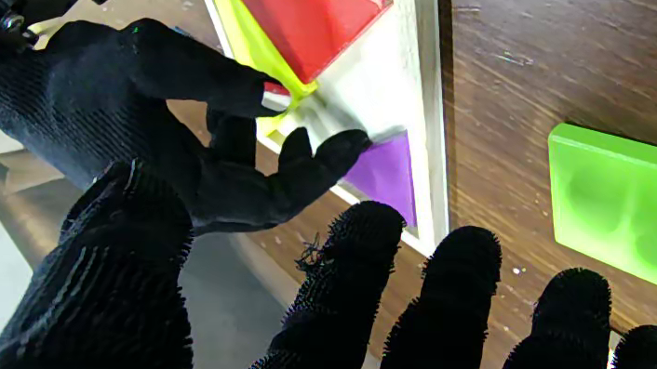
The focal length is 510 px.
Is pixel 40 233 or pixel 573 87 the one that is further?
pixel 40 233

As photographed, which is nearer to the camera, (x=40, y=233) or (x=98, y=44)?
(x=98, y=44)

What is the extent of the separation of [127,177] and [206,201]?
0.137 metres

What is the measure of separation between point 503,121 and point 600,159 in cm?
3.9

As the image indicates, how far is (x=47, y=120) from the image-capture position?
0.213 m

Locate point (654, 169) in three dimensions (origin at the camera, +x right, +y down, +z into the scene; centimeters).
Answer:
(8.9, -0.4, 13.2)

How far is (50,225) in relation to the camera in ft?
2.479

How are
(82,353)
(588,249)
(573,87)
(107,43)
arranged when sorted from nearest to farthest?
(82,353) → (573,87) → (588,249) → (107,43)

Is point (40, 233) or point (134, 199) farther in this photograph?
point (40, 233)

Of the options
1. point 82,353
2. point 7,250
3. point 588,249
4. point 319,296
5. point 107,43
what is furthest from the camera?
point 7,250

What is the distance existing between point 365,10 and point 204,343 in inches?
19.83

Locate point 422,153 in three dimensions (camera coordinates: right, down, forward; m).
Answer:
(0.040, -0.013, 0.212)

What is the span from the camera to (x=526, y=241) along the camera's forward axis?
210mm

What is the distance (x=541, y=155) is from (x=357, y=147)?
0.324 ft

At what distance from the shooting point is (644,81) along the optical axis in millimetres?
125

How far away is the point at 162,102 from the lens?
0.215 m

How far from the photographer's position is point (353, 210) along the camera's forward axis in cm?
12.7

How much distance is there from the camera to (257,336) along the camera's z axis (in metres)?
0.593

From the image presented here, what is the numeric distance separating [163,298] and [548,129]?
0.433 ft

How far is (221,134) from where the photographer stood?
264 millimetres

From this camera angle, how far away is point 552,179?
165 mm

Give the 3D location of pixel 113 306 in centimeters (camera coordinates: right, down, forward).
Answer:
(-2.9, 1.6, 7.2)

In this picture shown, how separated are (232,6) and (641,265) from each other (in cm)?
21.8
